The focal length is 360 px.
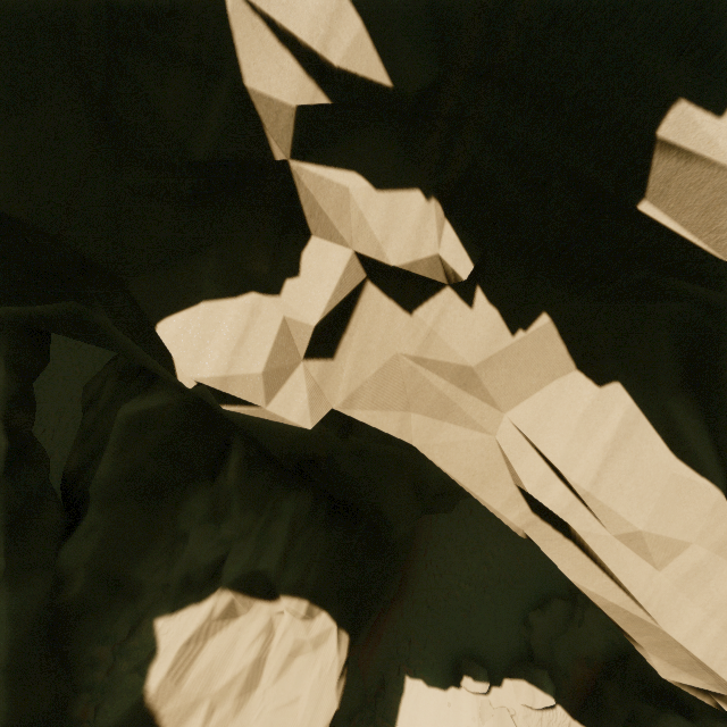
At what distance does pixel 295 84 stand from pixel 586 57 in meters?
2.39

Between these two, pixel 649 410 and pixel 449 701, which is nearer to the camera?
pixel 649 410

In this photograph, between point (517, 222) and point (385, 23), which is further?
point (517, 222)

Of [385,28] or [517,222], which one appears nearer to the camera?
[385,28]

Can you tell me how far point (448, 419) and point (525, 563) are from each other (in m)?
19.1

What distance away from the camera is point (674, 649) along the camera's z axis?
5.12 metres

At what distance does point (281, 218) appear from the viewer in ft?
13.4

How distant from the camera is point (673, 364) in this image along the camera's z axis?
4.45 metres

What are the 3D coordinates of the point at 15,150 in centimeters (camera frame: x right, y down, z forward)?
(-365, -223, 381)

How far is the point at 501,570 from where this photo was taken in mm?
18844

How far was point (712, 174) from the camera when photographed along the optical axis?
8.68 feet

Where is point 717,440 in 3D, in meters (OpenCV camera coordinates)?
(4.51, 0.98, 4.64)

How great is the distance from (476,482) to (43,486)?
983cm

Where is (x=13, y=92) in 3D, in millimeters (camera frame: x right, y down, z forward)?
(-3576, -2764, 3709)

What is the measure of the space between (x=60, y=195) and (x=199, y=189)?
4.96ft

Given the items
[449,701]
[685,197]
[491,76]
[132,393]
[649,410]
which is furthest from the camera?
[449,701]

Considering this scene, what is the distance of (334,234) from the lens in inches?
156

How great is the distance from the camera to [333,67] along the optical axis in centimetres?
311

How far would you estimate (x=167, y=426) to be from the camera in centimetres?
913

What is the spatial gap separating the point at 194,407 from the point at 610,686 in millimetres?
20641

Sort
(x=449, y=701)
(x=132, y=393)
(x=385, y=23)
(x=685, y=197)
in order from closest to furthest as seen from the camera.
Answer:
(x=685, y=197)
(x=385, y=23)
(x=132, y=393)
(x=449, y=701)

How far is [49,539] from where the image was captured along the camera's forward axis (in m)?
8.46

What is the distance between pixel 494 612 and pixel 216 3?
22.4 meters
